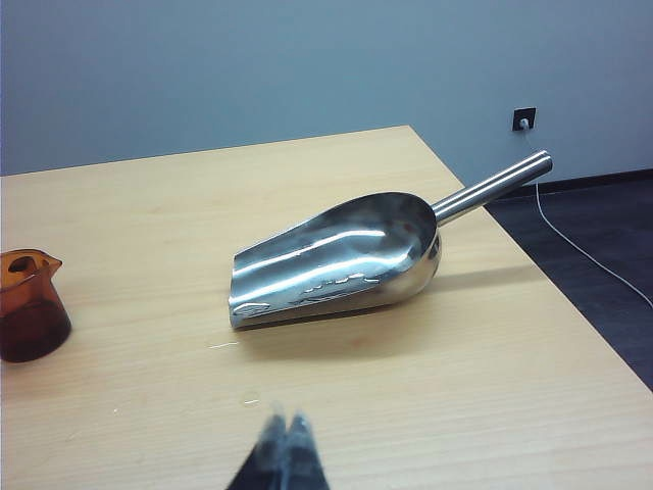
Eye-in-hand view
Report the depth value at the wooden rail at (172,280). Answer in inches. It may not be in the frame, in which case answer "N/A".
N/A

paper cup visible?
No.

Where in the image can you see a steel scoop? It may not be in the frame, in which case answer "N/A".
(342,255)

